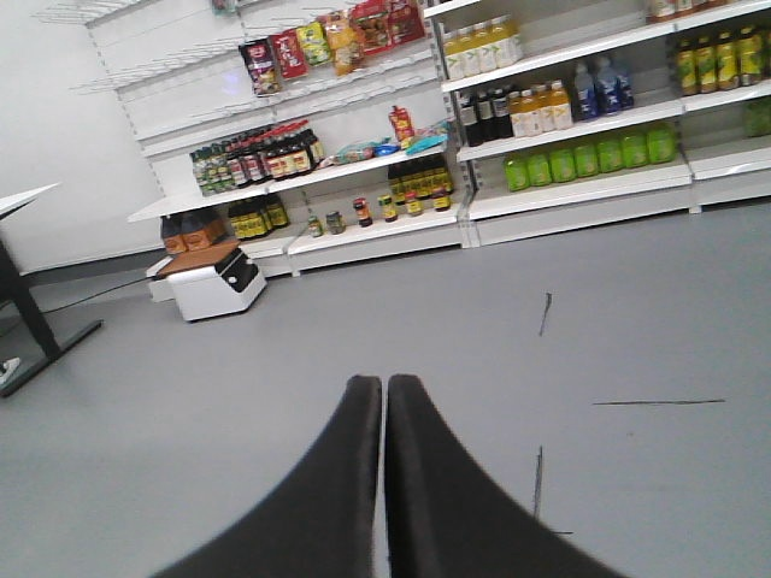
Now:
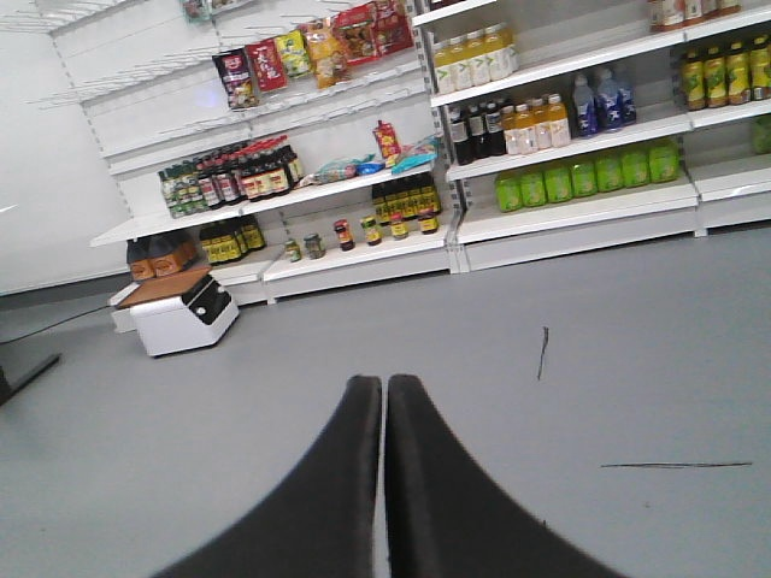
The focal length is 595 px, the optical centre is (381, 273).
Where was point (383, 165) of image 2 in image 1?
[398, 147]
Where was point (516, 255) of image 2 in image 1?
[523, 231]
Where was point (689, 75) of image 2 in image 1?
[682, 62]
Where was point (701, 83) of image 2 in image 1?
[693, 70]
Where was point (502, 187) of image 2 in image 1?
[510, 167]
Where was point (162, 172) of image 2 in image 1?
[193, 154]
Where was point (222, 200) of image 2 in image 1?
[249, 179]
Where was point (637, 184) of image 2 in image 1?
[637, 165]
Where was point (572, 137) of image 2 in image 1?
[574, 121]
